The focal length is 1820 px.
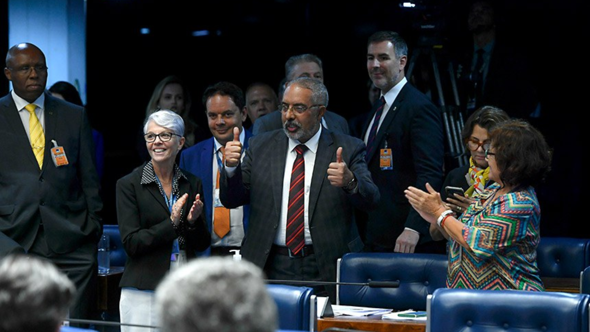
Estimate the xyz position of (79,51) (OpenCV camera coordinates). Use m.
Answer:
(-1.77, -0.94, 14.96)

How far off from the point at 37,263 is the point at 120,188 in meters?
5.48

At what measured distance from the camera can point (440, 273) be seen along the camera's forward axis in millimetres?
8484

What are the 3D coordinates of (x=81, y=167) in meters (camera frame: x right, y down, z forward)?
(-1.15, 0.01, 9.84)

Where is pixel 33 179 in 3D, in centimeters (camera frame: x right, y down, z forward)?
(-137, 7, 949)

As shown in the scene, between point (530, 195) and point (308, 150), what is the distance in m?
2.24

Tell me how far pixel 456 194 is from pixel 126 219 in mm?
1688

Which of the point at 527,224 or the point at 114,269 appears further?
the point at 114,269

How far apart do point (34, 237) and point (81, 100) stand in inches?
200

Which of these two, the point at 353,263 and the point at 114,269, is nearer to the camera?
the point at 353,263

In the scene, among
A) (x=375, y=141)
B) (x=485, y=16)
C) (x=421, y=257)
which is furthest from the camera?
(x=485, y=16)

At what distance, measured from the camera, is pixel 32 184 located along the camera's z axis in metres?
9.48

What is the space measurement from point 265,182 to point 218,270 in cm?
610

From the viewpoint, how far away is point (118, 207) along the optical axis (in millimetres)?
8969

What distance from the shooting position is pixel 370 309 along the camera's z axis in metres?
8.12

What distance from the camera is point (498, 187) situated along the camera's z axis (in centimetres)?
737

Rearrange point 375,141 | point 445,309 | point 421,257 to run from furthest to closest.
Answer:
point 375,141
point 421,257
point 445,309

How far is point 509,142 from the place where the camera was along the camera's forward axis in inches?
279

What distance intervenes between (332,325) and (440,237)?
137cm

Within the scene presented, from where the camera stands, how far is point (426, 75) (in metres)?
13.2

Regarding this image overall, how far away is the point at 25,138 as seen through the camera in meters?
9.55

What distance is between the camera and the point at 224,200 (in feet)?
29.3
